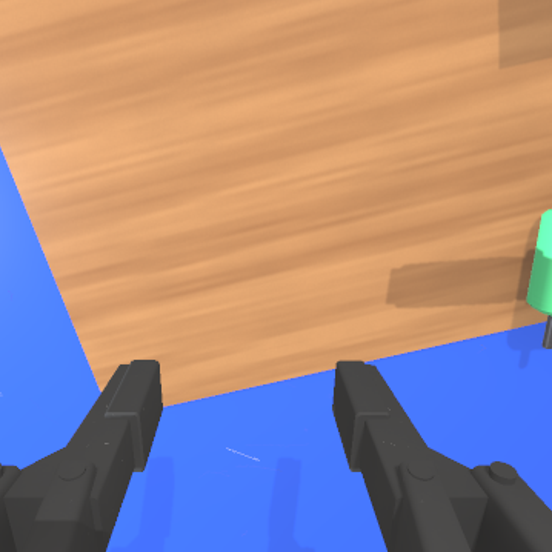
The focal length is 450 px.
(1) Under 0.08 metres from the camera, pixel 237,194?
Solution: no
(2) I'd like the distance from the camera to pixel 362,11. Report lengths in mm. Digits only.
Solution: 164
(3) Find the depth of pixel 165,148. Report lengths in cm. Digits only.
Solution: 17.0
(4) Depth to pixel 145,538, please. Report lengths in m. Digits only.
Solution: 0.222
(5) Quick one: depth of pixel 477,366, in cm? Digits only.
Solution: 20.8
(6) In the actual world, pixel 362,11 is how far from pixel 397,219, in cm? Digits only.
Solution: 7.3
